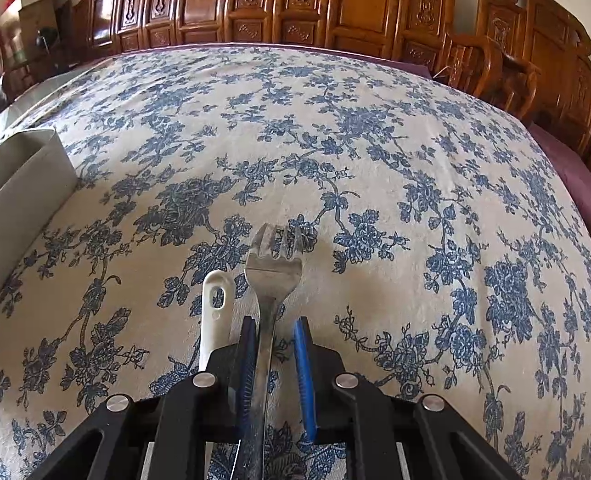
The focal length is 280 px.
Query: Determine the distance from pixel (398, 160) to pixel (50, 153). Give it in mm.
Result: 281mm
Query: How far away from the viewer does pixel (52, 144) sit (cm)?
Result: 14.7cm
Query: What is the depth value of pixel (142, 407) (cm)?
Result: 6.2cm
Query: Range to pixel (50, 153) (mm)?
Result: 146mm
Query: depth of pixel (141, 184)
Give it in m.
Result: 0.188m
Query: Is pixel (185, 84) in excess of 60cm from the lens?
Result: nope
